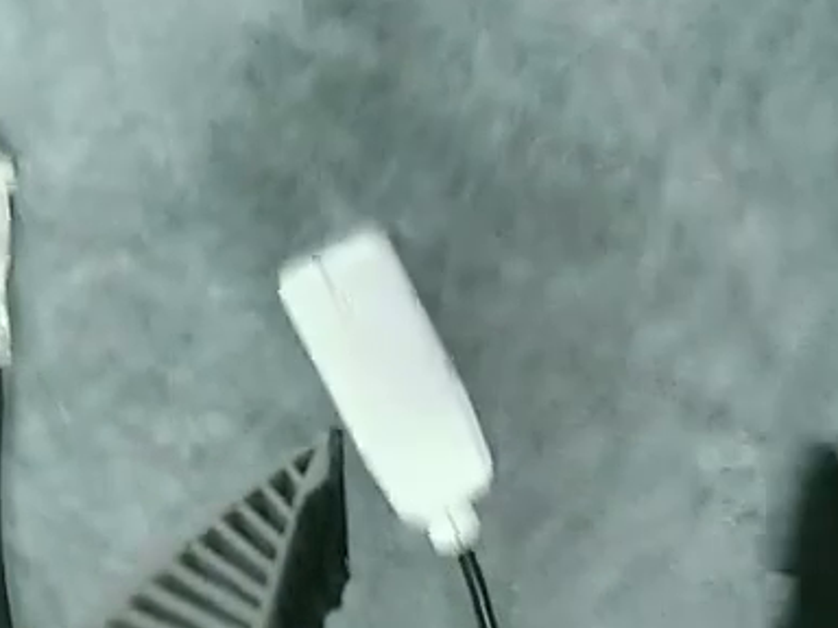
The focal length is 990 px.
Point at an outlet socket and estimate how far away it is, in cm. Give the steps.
Pixel: (389, 389)
Edge pixels: (324, 248), (474, 541)
Apparent size = √((474 − 324)² + (541 − 248)²) = 329 px
Physical size ≈ 6.0 cm
Depth = focal length × physical size / apparent size = 990 × 6.0 / 329 = 18.1 cm
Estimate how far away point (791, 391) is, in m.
0.178
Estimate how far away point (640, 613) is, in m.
0.182
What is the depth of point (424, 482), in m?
0.177
